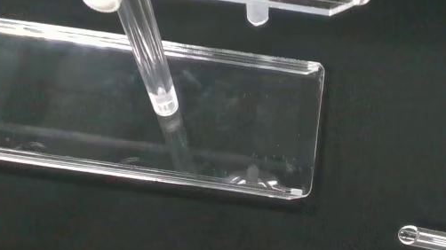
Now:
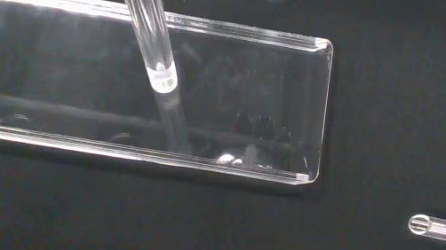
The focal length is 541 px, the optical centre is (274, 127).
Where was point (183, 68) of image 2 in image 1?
[184, 93]
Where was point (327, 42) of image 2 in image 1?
[318, 65]
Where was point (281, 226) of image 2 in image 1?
[277, 239]
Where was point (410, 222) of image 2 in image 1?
[400, 233]
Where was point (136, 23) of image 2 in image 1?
[136, 52]
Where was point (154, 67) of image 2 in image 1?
[155, 92]
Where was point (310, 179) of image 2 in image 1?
[304, 194]
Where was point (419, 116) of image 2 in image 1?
[408, 132]
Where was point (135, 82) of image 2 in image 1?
[139, 106]
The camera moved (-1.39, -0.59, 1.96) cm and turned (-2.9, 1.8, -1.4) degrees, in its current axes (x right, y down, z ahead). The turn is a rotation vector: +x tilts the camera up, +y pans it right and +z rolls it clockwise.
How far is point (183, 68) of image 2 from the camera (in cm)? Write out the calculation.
Match in image 1: (184, 93)
Lens distortion: small
Corrected for the turn = (184, 93) rotated by (2.9, -1.8, 1.4) degrees = (167, 63)
Disparity in x = 167 − 183 = -16 px
Pixels from centre = 167 − 274 = -107 px
Depth = (focal length × move right − pixels from centre × move ahead) ÷ disparity = (541 × (-1.39) − (-107) × 1.96) ÷ (-16) = (-751.99 − (-209.72)) ÷ (-16) = -542.27 ÷ (-16) = 33.9 cm
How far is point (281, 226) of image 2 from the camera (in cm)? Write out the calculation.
Match in image 1: (277, 239)
Lens distortion: small
Corrected for the turn = (277, 239) rotated by (2.9, -1.8, 1.4) degrees = (258, 211)
Disparity in x = 258 − 281 = -23 px
Pixels from centre = 258 − 274 = -16 px
Depth = (focal length × move right − pixels from centre × move ahead) ÷ disparity = (541 × (-1.39) − (-16) × 1.96) ÷ (-23) = (-751.99 − (-31.36)) ÷ (-23) = -720.63 ÷ (-23) = 31.3 cm
